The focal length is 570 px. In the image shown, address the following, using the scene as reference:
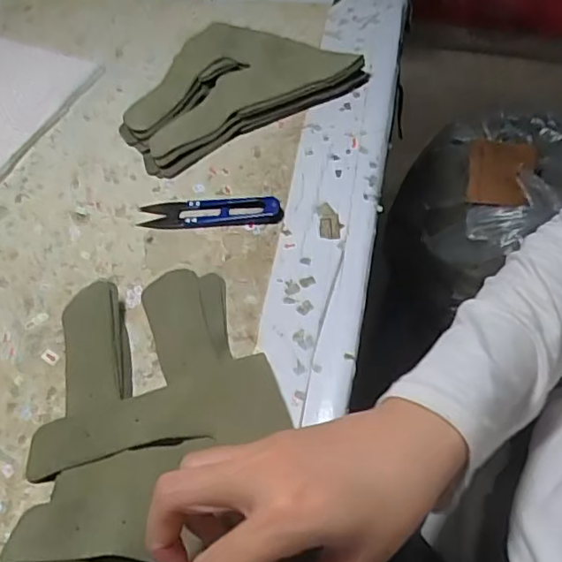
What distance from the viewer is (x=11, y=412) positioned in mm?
344

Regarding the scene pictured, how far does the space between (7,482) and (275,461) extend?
0.564ft

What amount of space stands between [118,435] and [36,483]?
0.173 feet

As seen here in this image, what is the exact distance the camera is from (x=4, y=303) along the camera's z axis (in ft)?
1.27

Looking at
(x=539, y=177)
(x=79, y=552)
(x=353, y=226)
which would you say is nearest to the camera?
(x=79, y=552)

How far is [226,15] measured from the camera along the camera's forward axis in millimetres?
577

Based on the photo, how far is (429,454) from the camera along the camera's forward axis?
0.25 m

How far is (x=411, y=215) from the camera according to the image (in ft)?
2.42

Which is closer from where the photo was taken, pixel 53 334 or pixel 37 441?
pixel 37 441

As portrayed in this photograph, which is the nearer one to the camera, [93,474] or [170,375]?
[93,474]

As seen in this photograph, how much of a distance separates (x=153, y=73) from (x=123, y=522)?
39.3 cm

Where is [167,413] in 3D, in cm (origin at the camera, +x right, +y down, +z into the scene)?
(-6.4, 7.4, 32.1)

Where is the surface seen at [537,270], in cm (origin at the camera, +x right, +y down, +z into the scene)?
(15.6, -0.6, 34.9)

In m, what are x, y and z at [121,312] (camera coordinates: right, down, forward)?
(-0.105, 0.021, 0.378)

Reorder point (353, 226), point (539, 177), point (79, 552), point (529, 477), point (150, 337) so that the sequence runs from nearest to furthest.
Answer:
point (79, 552), point (529, 477), point (150, 337), point (353, 226), point (539, 177)

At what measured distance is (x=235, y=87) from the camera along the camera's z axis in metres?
0.48

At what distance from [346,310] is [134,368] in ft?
0.45

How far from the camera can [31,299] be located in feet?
1.28

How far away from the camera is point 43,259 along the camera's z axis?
0.41m

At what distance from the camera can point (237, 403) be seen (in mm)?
323

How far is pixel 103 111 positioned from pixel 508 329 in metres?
0.37

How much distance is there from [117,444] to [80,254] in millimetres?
151

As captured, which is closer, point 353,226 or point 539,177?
point 353,226
